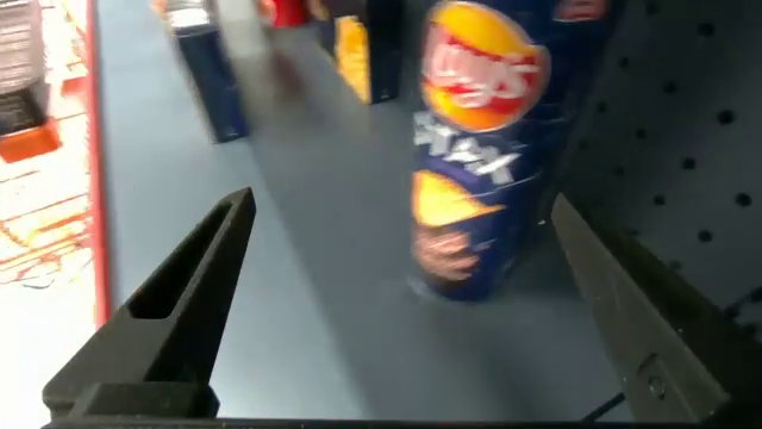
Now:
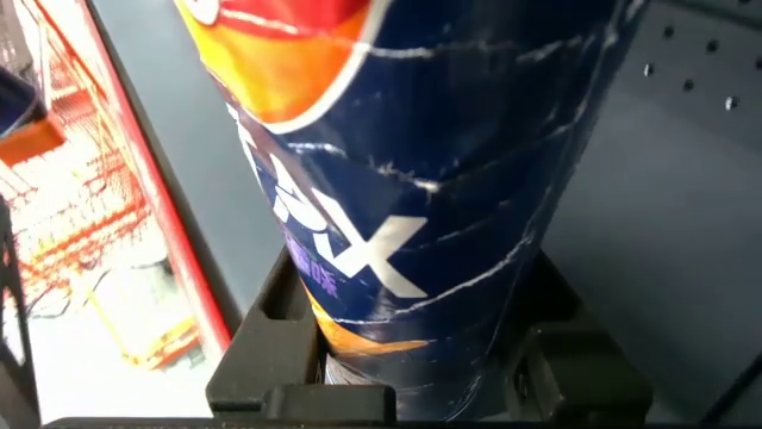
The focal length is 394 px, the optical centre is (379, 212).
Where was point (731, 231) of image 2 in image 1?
[548, 353]
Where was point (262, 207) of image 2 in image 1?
hidden
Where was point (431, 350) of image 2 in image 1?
on the gripper
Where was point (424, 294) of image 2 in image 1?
on the gripper
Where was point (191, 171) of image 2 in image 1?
[130, 216]
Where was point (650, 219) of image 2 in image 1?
[487, 331]
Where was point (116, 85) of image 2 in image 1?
[93, 116]
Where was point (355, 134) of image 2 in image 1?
moved
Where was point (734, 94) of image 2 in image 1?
hidden
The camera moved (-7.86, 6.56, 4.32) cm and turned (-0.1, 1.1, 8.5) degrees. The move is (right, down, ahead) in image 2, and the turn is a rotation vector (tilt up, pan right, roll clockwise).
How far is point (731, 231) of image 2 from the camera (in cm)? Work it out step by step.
Same point in image 1: (548, 353)
Lens distortion: small
Corrected for the turn = (548, 353) rotated by (0.1, -1.1, -8.5) degrees = (558, 325)
Shift in x = 558 − 731 = -173 px
Pixels from centre = 558 − 379 = 179 px
Depth = (focal length × move right − pixels from centre × move ahead) / shift = (394 × (-7.86) − 179 × 4.32) / (-173) = (-3096.84 − 773.28) / (-173) = -3870.12 / (-173) = 22.4 cm
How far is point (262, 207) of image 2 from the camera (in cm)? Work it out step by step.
Same point in image 1: hidden, so can't triangulate
Estimated depth ≈ 25.7 cm
